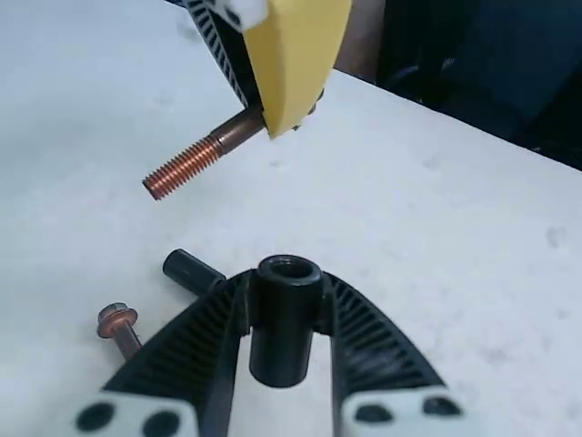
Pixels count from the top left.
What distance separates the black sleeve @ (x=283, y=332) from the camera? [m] It's 0.128 m away.
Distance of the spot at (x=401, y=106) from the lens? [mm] Close to 432 mm.
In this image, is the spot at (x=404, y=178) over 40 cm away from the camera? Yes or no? No
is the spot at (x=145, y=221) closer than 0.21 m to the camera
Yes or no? No
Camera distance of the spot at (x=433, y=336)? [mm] It's roughly 235 mm from the lens.
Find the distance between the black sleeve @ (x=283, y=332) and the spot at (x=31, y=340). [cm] The distance is about 15.5 cm.
